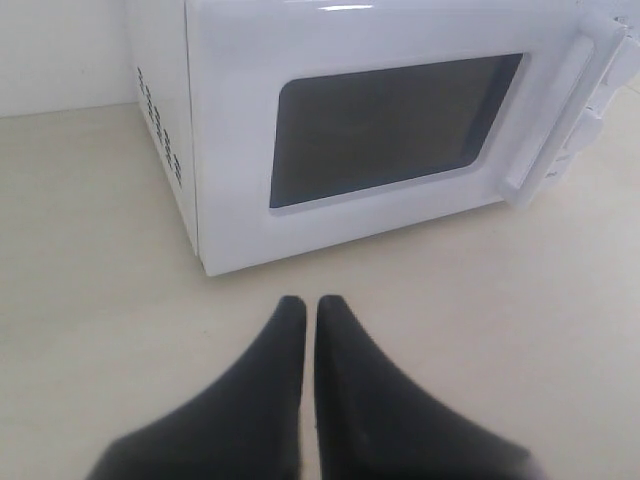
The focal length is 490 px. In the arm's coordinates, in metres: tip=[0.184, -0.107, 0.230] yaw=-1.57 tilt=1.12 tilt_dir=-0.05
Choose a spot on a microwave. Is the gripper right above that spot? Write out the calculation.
Microwave: at (316, 124)
Where the gripper would land: below the picture
Gap right in the picture ≈ 0.008 m
Gap up in the picture ≈ 0.235 m
Picture right, in the arm's axes = (cos(yaw), sin(yaw)) = (cos(-1.57), sin(-1.57)) = (0.001, -1.000)
Picture up, in the arm's axes = (-sin(yaw), cos(yaw)) = (1.000, 0.001)
Move = gap right × picture right + gap up × picture up = 0.008 × (0.001, -1.000) + 0.235 × (1.000, 0.001) = (0.235, -0.008) m
New position = tip + move = (0.184, -0.107) + (0.235, -0.008) = (0.419, -0.115) m
Distance to move = √(0.235² + (-0.008)²) = 0.235 m
Lined up (within 0.02 m)? 0.235 ≥ 0.02, so no
